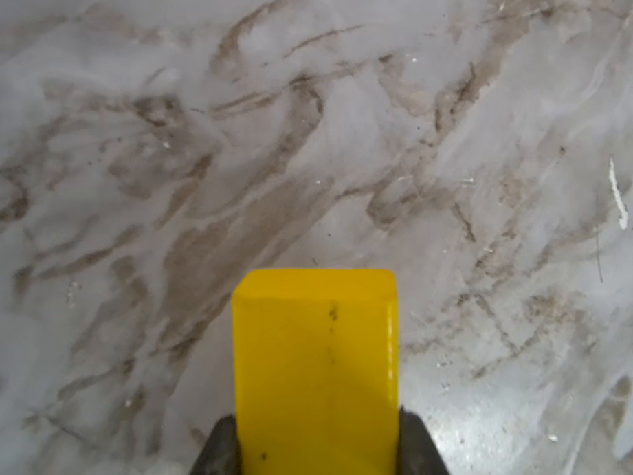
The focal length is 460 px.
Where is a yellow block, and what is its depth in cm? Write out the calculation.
Location: (312, 320)
Edge pixels: (237, 422), (398, 421)
Size in the image = √((398 - 237)² + (422 - 421)²) = 161 px
Actual size ≈ 2.8 cm
Distance = focal length · actual size / size in the image = 460 · 2.8 / 161 = 8.0 cm
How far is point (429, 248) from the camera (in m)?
0.121
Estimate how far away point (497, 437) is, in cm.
12.3
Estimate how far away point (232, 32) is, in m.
0.113
